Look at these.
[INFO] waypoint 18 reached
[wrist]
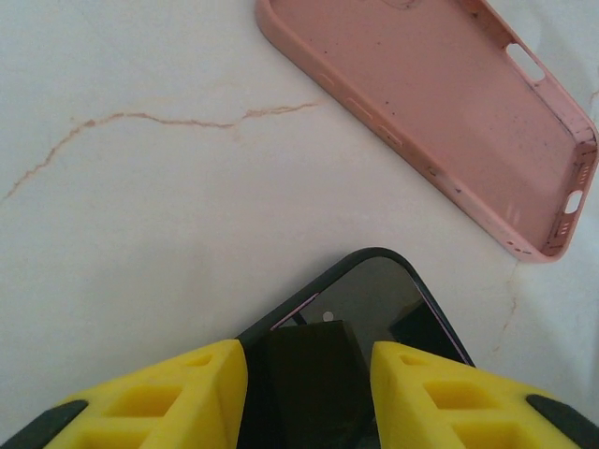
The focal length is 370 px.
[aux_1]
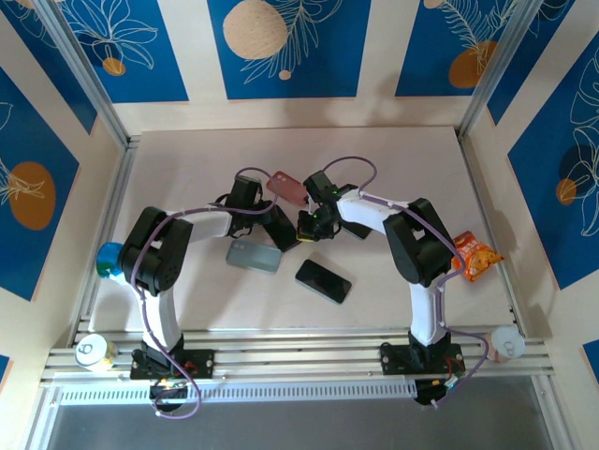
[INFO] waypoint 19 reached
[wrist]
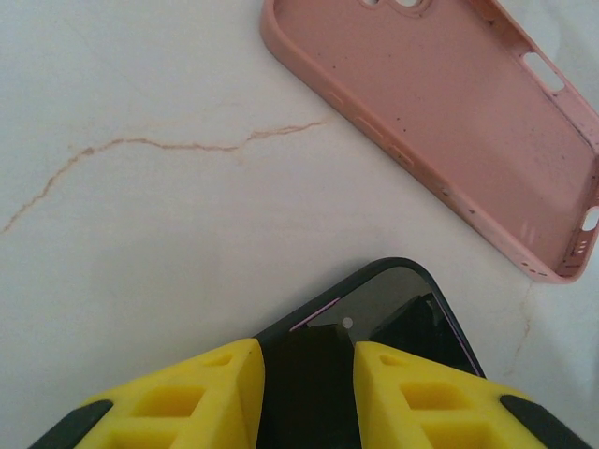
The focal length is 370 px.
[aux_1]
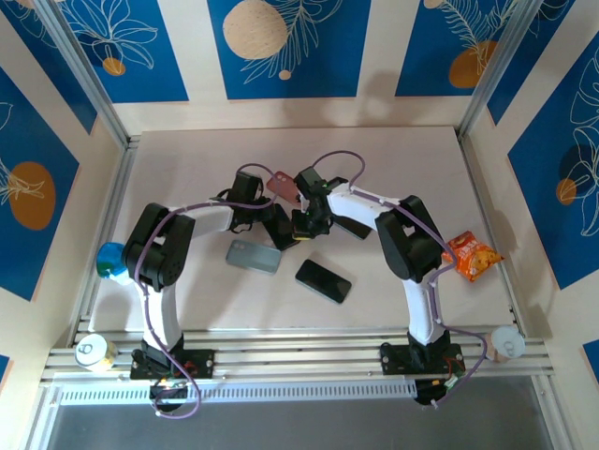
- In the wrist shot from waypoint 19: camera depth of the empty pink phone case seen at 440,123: 132 millimeters
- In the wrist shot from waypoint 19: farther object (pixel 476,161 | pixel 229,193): Pixel 476,161
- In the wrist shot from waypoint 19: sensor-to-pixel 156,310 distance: 96 millimeters
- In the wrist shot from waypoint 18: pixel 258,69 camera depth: 118 millimeters
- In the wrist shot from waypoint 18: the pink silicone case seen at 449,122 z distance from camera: 141 millimeters
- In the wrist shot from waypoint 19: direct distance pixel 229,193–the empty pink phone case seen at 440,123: 81 millimeters
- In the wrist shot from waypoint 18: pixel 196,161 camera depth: 107 millimeters
